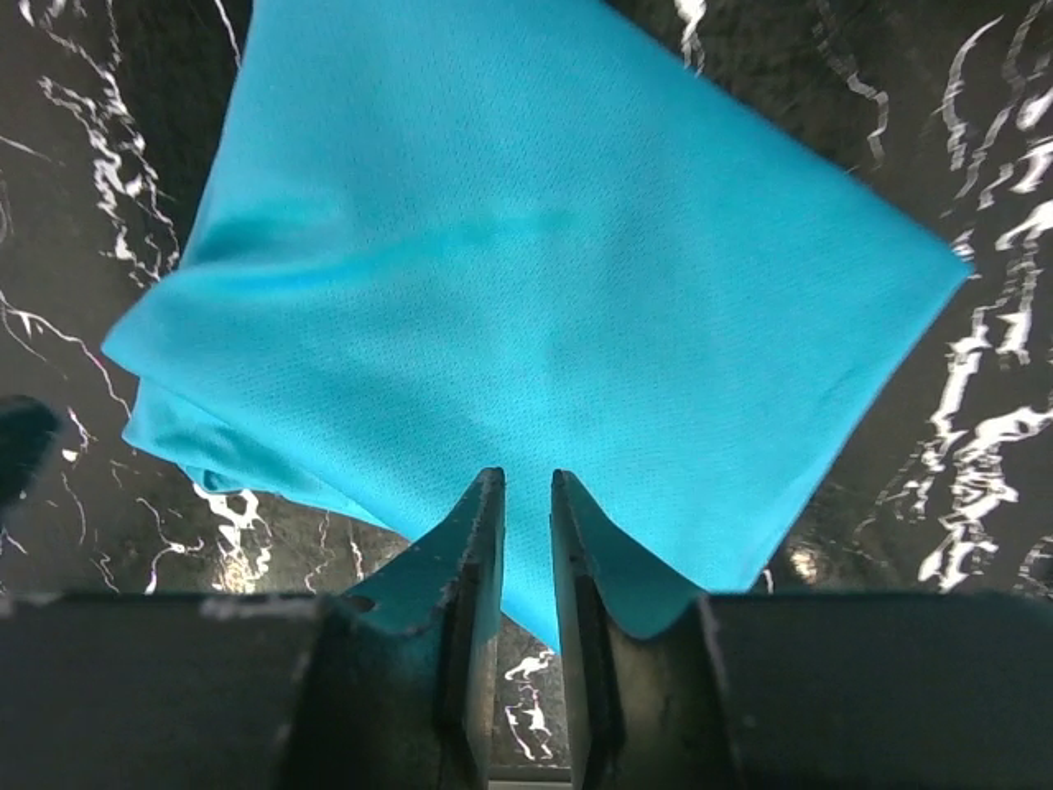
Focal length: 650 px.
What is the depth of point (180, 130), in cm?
20.3
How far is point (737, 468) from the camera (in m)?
0.199
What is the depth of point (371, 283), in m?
0.177
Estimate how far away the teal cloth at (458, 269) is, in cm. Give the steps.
Actual span ≈ 19.6 cm
Endpoints: (215, 159), (842, 444)
Apparent span = √((842 − 215)² + (444 − 159)²) = 689 px
Distance = focal length × actual span ÷ apparent span = 650 × 19.6 ÷ 689 = 18.5 cm
